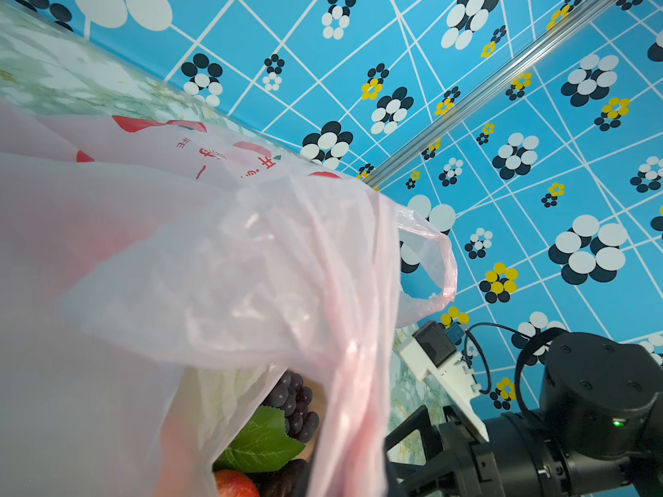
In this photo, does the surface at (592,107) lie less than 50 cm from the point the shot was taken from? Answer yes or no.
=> no
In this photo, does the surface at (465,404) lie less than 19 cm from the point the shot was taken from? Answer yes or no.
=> no
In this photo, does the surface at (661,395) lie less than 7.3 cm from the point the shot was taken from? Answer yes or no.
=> no
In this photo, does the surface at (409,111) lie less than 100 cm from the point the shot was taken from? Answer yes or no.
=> yes
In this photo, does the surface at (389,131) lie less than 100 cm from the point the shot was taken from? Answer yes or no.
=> yes
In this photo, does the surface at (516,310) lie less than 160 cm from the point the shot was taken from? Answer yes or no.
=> yes
